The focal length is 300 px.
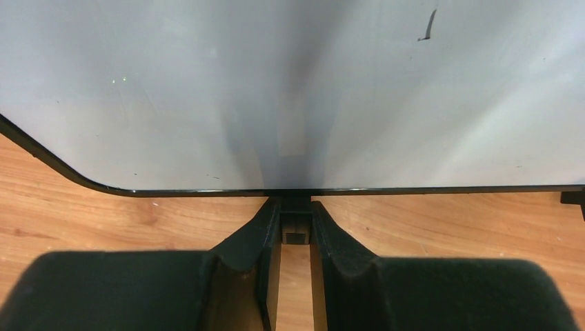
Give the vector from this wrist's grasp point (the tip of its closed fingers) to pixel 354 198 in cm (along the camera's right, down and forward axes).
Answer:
(3.1, -0.3, 1.1)

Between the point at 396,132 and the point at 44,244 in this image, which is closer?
the point at 396,132

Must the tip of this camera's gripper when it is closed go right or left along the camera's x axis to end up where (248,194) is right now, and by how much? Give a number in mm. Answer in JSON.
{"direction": "left", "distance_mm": 21}

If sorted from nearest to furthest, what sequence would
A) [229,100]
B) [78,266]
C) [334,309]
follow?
[78,266] → [334,309] → [229,100]

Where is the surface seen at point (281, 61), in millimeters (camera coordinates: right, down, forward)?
(-4, -25, 69)

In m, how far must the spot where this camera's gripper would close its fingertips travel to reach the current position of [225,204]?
0.038

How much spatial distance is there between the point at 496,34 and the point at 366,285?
60 mm

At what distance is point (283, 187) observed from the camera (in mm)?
125

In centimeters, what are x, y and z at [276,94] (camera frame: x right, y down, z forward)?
(-0.5, -1.9, 7.8)

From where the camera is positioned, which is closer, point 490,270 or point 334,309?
point 490,270

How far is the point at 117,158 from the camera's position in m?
0.105

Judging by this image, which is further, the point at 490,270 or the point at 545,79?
the point at 545,79

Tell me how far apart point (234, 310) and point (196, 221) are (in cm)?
11.3

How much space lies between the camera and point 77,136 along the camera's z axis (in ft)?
0.306

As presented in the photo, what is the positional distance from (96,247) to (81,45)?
4.98 inches

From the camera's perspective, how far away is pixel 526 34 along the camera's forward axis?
0.063m

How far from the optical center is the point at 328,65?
0.229ft

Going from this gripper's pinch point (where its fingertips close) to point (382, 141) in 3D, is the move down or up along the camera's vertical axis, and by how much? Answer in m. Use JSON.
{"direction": "up", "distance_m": 0.027}

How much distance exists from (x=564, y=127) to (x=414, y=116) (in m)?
0.049

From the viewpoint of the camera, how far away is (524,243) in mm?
171

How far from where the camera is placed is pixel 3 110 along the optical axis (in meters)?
0.083

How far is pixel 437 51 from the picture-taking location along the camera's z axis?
6.6 cm

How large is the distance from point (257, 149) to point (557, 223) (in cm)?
18.3

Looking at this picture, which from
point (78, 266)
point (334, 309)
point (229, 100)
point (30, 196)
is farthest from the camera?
point (30, 196)

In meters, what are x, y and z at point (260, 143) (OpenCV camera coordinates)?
(-0.012, -0.008, 0.097)

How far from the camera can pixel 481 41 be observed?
0.064 m

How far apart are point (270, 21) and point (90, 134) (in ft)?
0.231
